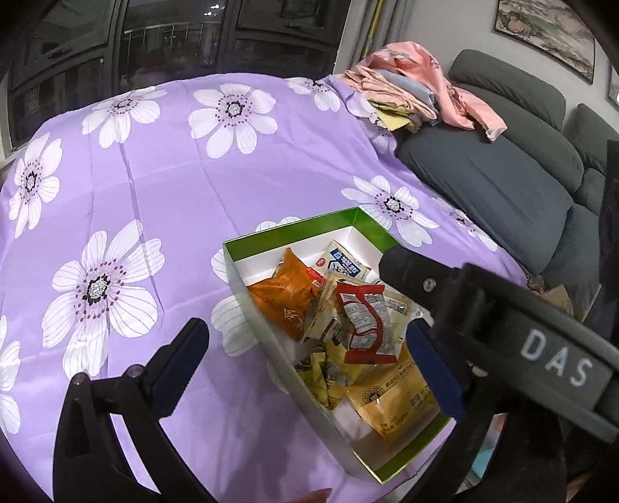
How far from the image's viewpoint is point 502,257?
502mm

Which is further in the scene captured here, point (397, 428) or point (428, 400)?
point (428, 400)

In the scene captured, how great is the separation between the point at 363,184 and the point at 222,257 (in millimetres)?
389

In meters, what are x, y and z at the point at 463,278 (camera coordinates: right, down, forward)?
(0.035, 0.006, 0.046)

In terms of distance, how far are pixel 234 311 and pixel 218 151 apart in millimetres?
408

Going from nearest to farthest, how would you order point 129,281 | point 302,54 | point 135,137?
point 129,281 < point 135,137 < point 302,54

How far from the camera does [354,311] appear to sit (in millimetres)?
203

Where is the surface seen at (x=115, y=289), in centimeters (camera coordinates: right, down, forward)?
(-27.0, 5.0, 24.3)

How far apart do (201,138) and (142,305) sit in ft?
1.36

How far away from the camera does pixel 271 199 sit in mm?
441

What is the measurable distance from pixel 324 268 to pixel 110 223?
0.39 metres

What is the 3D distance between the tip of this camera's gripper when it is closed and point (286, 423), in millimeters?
142

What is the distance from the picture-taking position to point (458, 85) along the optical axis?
673mm

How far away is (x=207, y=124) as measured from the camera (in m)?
0.48

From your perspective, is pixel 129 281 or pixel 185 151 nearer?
pixel 129 281

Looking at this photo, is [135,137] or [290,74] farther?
[290,74]

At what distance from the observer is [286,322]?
0.25m

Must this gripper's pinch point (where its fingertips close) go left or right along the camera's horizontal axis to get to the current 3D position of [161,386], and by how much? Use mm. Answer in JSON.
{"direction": "left", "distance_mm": 51}

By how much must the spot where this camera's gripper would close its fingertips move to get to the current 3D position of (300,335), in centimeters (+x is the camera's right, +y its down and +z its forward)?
(-1.1, 5.5, 11.9)

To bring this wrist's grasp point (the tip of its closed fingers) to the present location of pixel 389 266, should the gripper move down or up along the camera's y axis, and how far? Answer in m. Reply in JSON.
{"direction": "up", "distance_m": 0.029}

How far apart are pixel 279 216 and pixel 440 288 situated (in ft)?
1.17

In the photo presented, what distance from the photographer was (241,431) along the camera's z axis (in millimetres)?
170

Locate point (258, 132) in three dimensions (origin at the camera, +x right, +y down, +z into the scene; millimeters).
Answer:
(-133, -308, 539)

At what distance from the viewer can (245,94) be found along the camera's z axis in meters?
0.52

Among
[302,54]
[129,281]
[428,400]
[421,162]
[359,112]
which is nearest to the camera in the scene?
[428,400]

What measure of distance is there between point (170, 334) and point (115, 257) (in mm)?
175

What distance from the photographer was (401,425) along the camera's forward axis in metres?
0.17
